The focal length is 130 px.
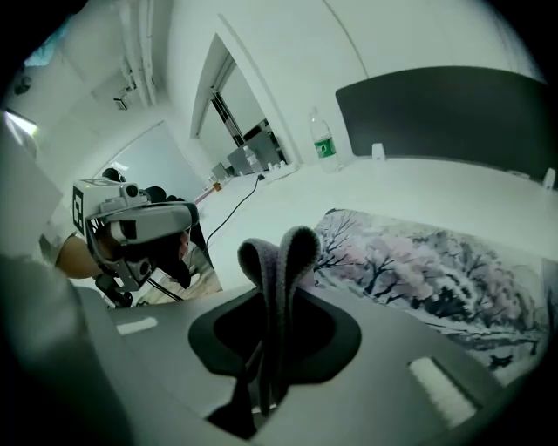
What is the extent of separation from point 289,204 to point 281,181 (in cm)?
24.5

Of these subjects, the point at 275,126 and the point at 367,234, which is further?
the point at 275,126

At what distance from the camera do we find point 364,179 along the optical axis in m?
0.33

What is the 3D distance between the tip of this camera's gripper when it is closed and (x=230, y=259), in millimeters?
254

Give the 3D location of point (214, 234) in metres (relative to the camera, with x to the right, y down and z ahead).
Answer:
(-0.255, 0.065, 0.490)

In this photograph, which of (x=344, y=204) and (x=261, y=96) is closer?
(x=344, y=204)

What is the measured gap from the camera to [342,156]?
542mm

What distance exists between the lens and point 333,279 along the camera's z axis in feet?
0.58

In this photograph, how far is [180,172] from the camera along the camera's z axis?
2.13m

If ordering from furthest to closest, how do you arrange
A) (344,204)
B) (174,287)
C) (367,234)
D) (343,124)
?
(174,287) → (343,124) → (344,204) → (367,234)

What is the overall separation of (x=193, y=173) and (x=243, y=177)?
178.6 centimetres

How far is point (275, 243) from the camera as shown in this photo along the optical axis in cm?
29.7

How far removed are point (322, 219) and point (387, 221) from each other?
0.13 m

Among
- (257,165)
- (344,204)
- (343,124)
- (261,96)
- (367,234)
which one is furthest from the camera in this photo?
(257,165)

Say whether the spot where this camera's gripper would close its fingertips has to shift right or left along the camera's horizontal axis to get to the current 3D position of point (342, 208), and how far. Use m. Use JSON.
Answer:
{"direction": "right", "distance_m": 0.151}

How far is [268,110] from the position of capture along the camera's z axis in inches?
24.03

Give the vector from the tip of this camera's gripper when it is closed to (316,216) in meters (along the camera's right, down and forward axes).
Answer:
(0.096, -0.058, 0.197)

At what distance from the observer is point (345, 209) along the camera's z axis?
0.28m

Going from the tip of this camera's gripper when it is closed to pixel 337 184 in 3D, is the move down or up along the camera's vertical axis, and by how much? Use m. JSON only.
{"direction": "up", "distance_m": 0.156}

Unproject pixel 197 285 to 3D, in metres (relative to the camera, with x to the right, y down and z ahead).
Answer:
(-1.109, 0.910, 1.508)

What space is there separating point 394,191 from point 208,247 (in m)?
0.57

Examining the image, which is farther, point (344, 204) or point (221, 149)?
point (221, 149)

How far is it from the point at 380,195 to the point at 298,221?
20.3cm

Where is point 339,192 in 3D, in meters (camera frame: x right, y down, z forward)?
(0.163, -0.069, 0.333)

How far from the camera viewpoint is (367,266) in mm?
164

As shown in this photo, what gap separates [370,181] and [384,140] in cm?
16.3

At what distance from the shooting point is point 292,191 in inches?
18.58
